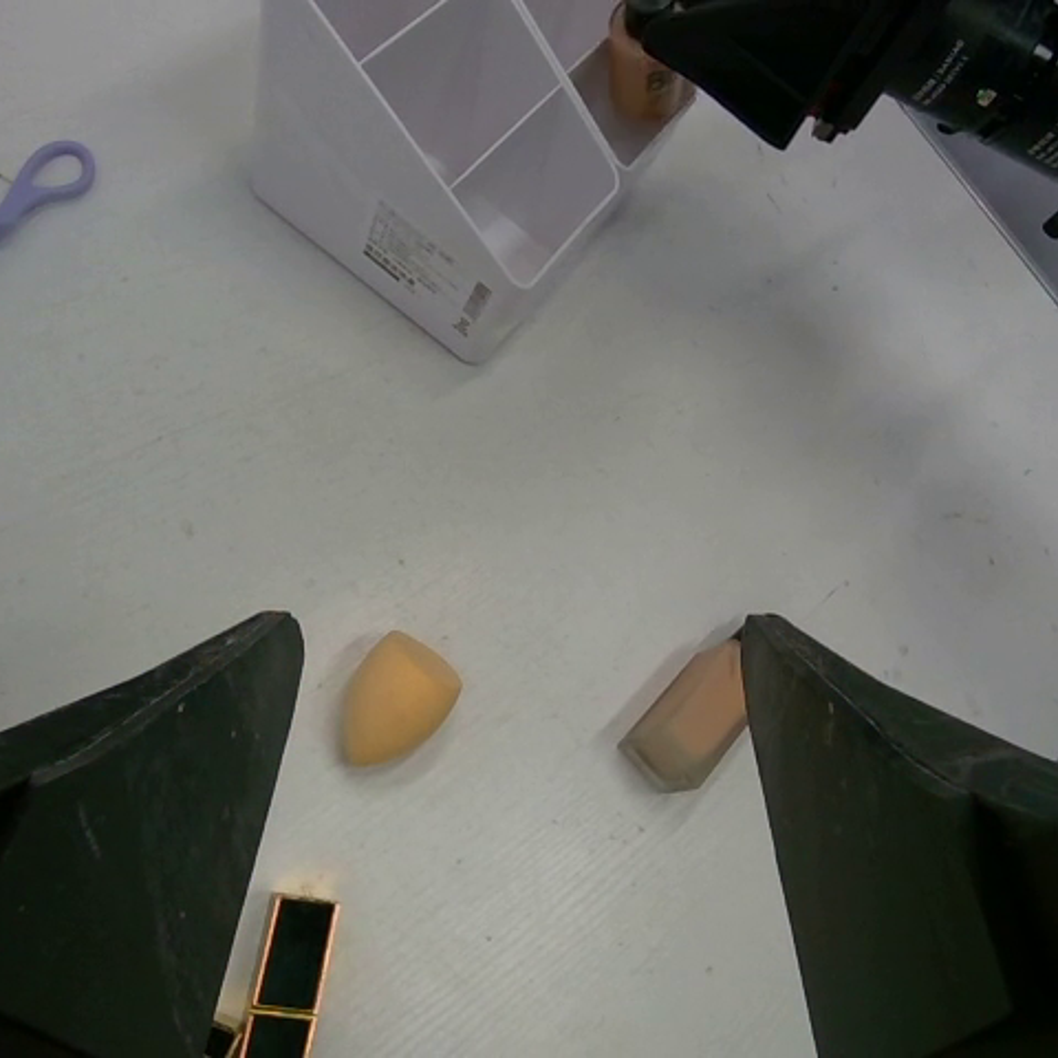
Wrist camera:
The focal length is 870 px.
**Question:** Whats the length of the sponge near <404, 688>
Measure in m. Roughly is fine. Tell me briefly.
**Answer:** Maybe 0.05 m.

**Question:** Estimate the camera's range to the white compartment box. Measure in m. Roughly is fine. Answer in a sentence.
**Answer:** The white compartment box sits about 0.45 m away.

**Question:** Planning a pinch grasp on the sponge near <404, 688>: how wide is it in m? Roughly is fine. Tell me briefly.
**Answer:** 0.04 m wide.

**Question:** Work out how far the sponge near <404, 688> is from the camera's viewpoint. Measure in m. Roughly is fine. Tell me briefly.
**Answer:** 0.33 m, roughly.

